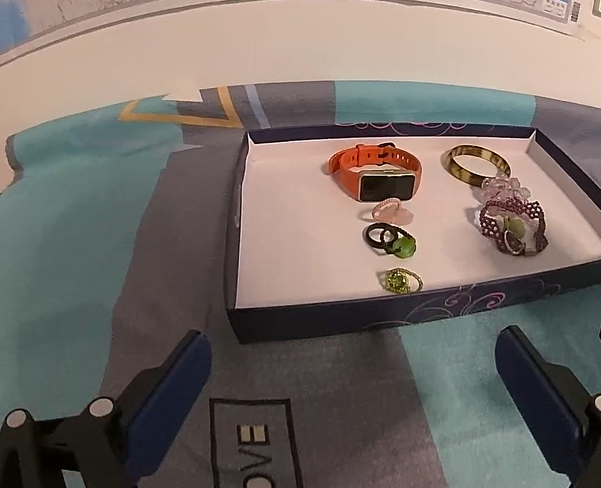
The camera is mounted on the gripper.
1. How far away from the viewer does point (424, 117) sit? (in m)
0.353 m or so.
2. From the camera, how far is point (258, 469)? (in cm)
Point (258, 469) sits about 13.3 cm away.
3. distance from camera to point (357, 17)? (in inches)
Around 12.0 in.
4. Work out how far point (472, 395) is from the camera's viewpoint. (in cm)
I'd estimate 15.0 cm.
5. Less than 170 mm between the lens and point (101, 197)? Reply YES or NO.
NO
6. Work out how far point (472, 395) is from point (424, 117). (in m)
About 0.301 m.
